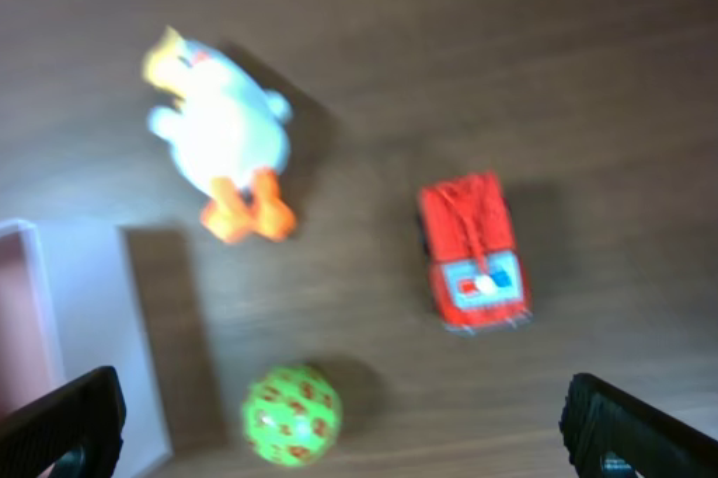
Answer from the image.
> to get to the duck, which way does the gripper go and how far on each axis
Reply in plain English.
87 millimetres left, 3 millimetres up and 229 millimetres forward from the fingertips.
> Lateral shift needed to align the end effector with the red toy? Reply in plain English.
72 millimetres right, roughly.
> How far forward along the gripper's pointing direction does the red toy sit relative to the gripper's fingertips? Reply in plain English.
152 millimetres from the fingertips.
